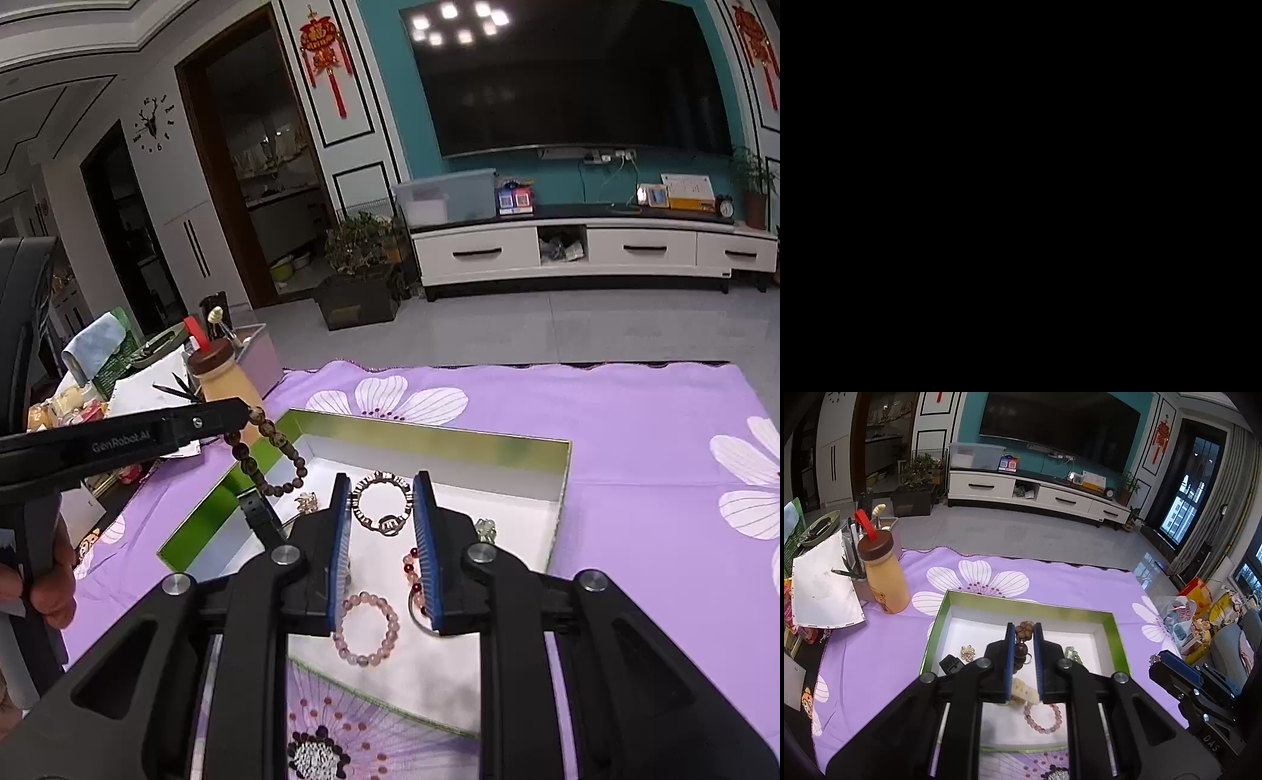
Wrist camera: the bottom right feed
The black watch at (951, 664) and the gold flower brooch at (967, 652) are 70 mm apart.
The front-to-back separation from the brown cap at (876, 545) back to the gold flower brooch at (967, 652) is 60 mm.
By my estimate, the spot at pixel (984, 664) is 78 mm from the camera.
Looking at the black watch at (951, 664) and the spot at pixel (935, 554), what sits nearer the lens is the black watch at (951, 664).
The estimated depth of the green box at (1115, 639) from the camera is 264 mm.
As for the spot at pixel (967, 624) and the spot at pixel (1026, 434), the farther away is the spot at pixel (1026, 434).
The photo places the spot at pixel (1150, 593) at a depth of 1330 mm.
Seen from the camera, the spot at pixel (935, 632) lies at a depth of 211 mm.
